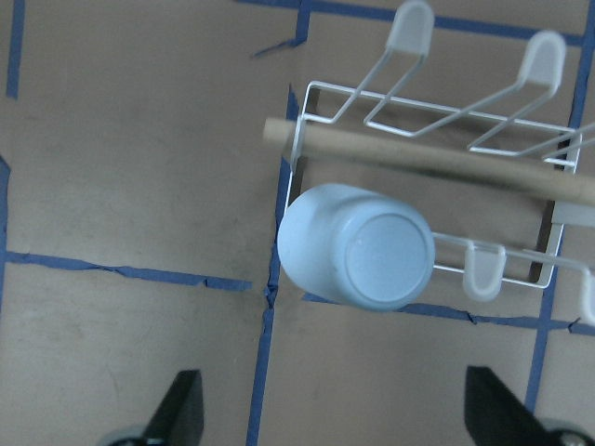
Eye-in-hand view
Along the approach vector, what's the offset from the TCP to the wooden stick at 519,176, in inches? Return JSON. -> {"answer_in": 1.5}
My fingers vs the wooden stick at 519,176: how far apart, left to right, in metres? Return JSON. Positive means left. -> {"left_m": -0.086}
